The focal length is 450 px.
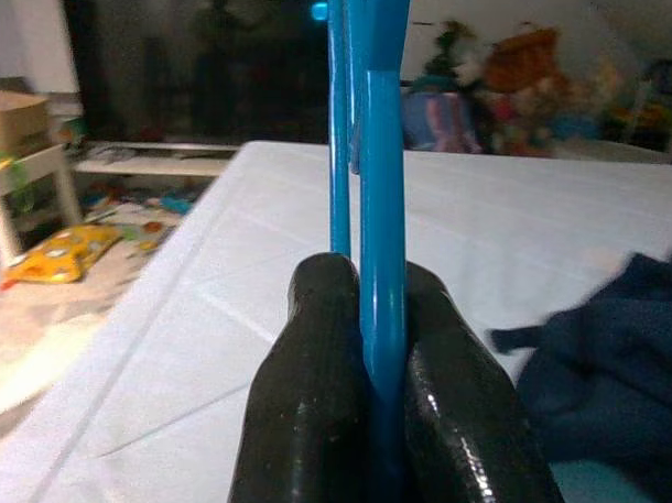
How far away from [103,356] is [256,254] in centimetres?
15.5

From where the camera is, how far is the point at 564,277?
37.4 cm

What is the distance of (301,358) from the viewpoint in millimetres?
62

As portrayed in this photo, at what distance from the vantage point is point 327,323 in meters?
0.067

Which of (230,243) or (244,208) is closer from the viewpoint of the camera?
(230,243)

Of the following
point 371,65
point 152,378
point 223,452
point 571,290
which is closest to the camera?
point 371,65

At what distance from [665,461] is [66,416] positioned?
265 mm

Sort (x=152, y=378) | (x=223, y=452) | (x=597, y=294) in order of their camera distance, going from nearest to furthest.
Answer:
(x=223, y=452) < (x=152, y=378) < (x=597, y=294)

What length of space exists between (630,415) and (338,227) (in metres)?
0.145

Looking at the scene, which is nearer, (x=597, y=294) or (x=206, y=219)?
(x=597, y=294)

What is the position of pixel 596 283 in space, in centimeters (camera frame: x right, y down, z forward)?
(21.4, 2.6, 36.5)

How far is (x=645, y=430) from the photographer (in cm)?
17.4

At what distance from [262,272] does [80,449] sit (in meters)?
0.182

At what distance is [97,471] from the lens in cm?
19.7

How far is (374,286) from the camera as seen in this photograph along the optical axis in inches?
2.62

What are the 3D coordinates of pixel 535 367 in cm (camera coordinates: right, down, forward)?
(10.0, 5.8, 22.4)

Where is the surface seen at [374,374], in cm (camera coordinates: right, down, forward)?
(0.5, 1.7, 6.4)

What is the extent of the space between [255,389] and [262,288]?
28.1 centimetres

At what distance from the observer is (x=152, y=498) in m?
0.188

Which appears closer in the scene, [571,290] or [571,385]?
[571,385]

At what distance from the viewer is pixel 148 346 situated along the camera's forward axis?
0.274 metres

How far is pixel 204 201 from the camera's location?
50.3 cm

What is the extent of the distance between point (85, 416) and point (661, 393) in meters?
0.259
